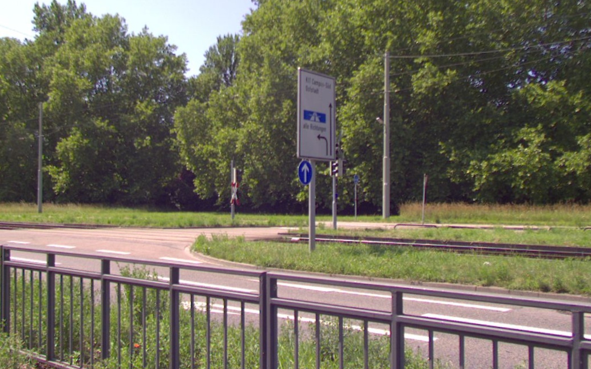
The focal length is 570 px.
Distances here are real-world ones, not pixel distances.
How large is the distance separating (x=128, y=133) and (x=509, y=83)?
1527 inches

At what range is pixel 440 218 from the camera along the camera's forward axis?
116ft

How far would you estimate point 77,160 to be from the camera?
58.6 meters

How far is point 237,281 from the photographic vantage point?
37.3 ft

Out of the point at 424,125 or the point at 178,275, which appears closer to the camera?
the point at 178,275

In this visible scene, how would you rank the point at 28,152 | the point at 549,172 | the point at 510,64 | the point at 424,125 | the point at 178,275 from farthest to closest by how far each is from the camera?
the point at 28,152 → the point at 424,125 → the point at 510,64 → the point at 549,172 → the point at 178,275

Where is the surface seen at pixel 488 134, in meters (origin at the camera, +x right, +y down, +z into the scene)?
(13.77, -3.53, 43.31)

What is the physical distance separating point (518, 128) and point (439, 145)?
5.58m

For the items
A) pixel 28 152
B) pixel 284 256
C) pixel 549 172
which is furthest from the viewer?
pixel 28 152

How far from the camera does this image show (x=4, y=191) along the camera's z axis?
62.3 meters

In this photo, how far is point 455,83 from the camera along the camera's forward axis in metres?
43.9

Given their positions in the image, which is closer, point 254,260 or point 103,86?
point 254,260

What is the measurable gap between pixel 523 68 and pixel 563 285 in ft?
124

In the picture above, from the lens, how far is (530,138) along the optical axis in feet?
133

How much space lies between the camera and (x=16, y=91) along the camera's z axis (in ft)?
232

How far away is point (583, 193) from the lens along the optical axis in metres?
41.4

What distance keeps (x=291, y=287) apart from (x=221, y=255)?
435 centimetres

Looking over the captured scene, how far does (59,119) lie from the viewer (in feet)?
212

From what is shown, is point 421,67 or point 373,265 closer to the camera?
point 373,265

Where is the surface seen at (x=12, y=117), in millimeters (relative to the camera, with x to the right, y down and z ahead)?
(-33196, -7639, 63766)

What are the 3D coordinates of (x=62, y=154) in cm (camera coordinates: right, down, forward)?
(-2542, -319, 5982)

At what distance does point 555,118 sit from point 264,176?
2359cm

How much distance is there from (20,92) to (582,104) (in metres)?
64.2
